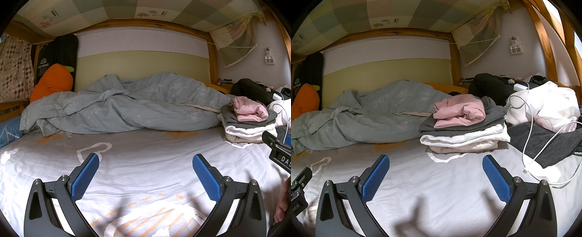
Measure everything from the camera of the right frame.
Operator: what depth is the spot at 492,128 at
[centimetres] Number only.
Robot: 24.9
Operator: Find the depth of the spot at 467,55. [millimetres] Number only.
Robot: 904
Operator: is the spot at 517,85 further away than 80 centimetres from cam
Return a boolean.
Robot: false
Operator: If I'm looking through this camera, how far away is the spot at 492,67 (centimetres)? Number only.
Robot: 75.9
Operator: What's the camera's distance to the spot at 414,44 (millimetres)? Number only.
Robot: 938
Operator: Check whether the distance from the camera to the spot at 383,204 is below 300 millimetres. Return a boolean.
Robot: true
